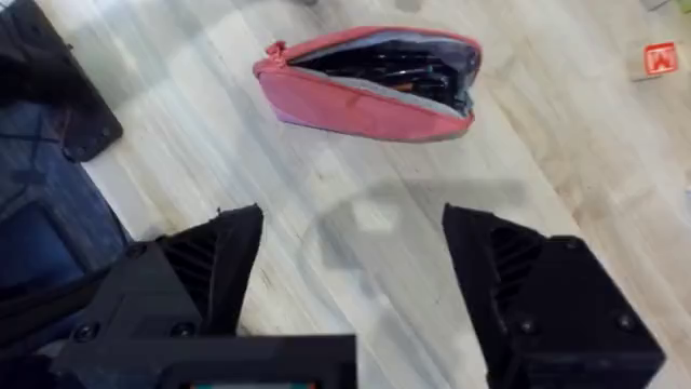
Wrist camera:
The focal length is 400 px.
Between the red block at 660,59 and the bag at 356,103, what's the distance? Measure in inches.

12.2 inches

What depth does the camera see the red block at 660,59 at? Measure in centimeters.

39.7 centimeters

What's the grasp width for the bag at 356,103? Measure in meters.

0.106 meters

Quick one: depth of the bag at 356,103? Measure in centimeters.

38.1 centimeters

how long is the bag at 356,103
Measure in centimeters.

21.9 centimeters

